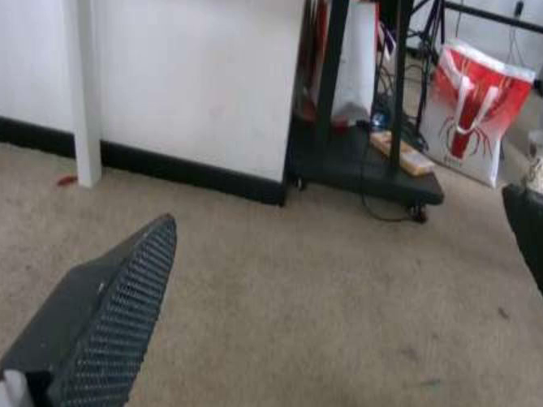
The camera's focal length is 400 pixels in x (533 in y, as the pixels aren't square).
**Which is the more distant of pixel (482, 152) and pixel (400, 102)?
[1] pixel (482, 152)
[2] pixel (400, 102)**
[1] pixel (482, 152)

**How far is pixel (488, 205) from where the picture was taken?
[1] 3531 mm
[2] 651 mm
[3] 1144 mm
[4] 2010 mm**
[3] 1144 mm

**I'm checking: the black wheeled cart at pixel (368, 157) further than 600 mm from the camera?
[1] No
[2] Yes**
[2] Yes

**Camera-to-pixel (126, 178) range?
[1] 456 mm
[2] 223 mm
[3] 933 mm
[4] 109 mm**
[3] 933 mm

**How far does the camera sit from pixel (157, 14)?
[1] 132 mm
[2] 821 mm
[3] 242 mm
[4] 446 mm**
[2] 821 mm

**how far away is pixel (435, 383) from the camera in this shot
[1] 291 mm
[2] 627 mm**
[2] 627 mm

